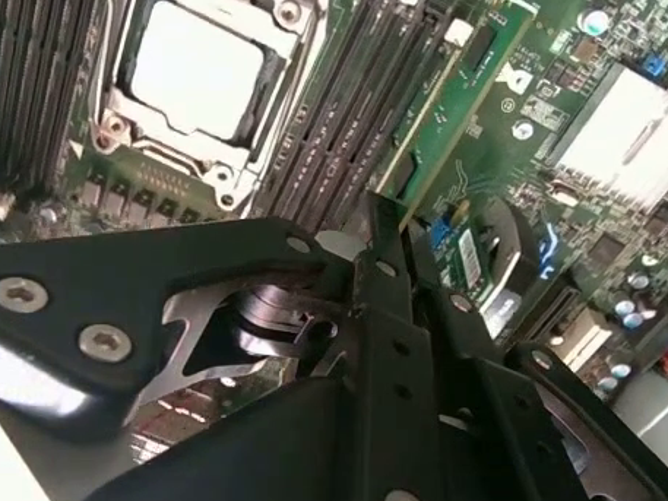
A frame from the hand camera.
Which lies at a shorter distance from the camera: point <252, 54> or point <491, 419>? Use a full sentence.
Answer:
Of point <252, 54> and point <491, 419>, the shallower in depth is point <491, 419>.
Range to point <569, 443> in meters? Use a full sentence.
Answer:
Measured from the camera, point <569, 443> is 0.107 metres away.
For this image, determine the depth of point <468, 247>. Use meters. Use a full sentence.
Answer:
Point <468, 247> sits 0.207 metres from the camera.
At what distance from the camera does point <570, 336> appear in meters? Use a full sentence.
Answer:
The estimated depth of point <570, 336> from the camera is 0.258 metres.
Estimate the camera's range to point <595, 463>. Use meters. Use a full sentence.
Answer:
In this image, the depth of point <595, 463> is roughly 0.102 metres.
